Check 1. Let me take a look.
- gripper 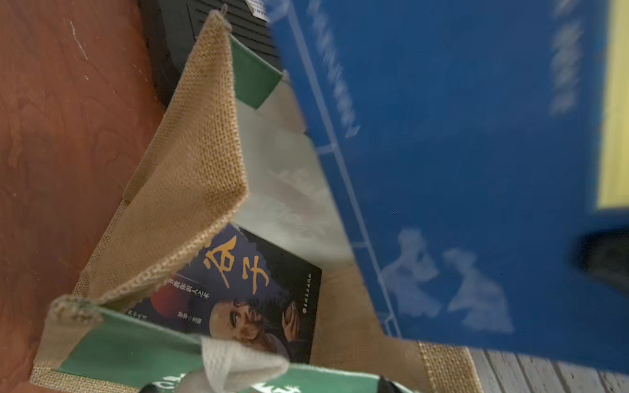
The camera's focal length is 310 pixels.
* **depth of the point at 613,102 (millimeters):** 85
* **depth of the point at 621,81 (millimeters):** 83
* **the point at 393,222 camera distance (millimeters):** 135
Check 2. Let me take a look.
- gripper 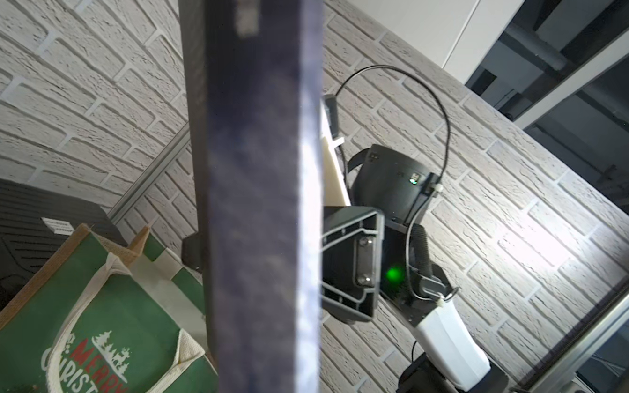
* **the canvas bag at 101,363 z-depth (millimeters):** 312
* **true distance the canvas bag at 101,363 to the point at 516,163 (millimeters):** 911
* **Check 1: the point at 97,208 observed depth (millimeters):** 298
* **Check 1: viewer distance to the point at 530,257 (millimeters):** 119
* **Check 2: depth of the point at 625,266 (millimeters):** 785
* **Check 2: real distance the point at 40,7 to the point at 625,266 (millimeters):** 1212
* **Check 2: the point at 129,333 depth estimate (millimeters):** 318
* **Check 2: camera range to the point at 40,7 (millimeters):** 430
